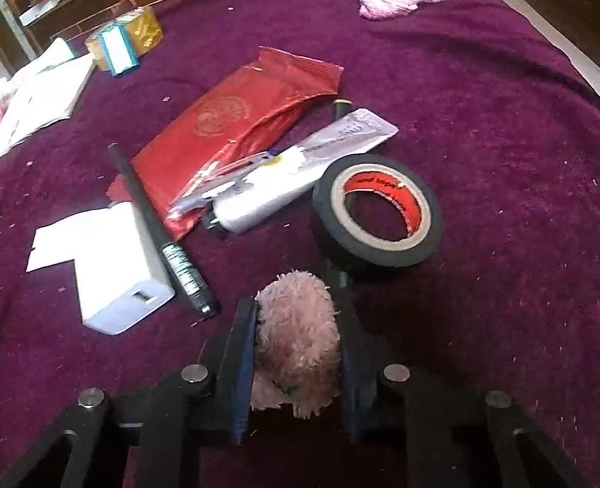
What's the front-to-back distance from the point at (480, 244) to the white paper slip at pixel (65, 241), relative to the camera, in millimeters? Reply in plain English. From the viewpoint, the white paper slip at pixel (65, 241) is farther than the point at (480, 244) by approximately 49mm.
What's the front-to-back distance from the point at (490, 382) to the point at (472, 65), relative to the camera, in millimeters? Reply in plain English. From the viewpoint, the point at (472, 65) is farther than the point at (490, 382) by approximately 115mm.
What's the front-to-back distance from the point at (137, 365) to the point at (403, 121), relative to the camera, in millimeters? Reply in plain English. From the viewpoint, the point at (403, 121) is farther than the point at (137, 365) by approximately 57mm.
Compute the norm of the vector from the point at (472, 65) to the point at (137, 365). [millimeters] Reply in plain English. Straight-line distance, the point at (472, 65) to the point at (137, 365): 321mm.
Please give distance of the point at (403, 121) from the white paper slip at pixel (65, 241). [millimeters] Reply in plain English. The distance separating the point at (403, 121) and the white paper slip at pixel (65, 241) is roughly 248mm.
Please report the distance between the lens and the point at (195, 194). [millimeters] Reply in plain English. Seen from the camera, the point at (195, 194) lies at a depth of 181mm.
